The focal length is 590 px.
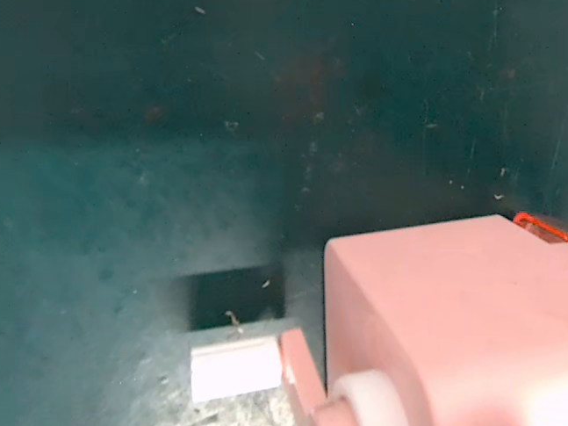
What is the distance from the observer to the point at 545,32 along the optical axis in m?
0.152

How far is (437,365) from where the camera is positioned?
0.090m

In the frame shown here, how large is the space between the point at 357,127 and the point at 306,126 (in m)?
0.013

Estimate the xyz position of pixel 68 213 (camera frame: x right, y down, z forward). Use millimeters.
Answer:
(-45, 0, 147)

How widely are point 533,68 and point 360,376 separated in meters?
0.100

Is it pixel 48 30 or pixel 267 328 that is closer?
pixel 48 30

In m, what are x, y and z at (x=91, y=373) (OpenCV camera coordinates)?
(-0.042, 0.035, 0.157)

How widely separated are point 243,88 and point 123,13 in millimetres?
29

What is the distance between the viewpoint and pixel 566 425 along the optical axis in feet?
0.287

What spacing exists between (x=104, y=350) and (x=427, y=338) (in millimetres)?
87

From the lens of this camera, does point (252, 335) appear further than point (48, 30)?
Yes

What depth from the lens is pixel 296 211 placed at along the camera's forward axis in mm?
154

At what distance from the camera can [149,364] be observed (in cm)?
15.8

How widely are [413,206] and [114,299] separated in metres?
0.076

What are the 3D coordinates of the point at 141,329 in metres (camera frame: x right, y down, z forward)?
(-0.031, 0.026, 0.156)

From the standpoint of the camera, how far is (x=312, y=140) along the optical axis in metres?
0.150

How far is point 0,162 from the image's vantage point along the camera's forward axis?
142 millimetres

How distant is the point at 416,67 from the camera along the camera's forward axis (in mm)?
149

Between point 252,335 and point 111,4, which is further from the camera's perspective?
point 252,335

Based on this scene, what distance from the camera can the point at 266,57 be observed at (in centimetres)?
14.4
